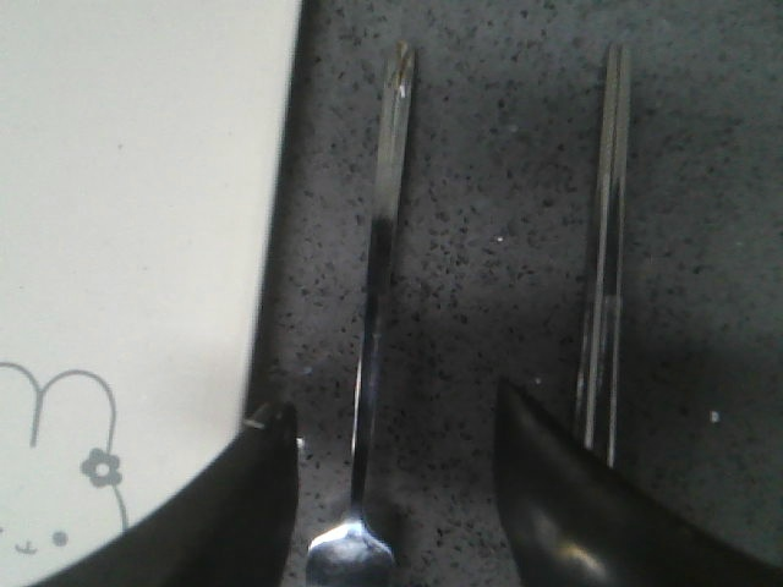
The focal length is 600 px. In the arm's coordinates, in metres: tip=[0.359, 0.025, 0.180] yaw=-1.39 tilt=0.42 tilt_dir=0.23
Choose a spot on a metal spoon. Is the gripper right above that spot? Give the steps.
Metal spoon: pixel (346, 557)
Where the gripper would land: (406, 400)
Gap right in the image ~ -0.018 m
Gap up in the image ~ -0.044 m
Image right, in the arm's axes = (cos(yaw), sin(yaw)) = (cos(-1.39), sin(-1.39)) = (0.180, -0.984)
Image up, in the arm's axes = (-sin(yaw), cos(yaw)) = (0.984, 0.180)
Move = gap right * image right + gap up * image up = -0.018 * (0.180, -0.984) + (-0.044) * (0.984, 0.180) = (-0.047, 0.010) m
New position = tip + move = (0.359, 0.025) + (-0.047, 0.010) = (0.312, 0.035) m
Distance to move = sqrt((-0.047)**2 + 0.010**2) = 0.048 m
Lined up (within 0.02 m)? 0.048 >= 0.02, so no
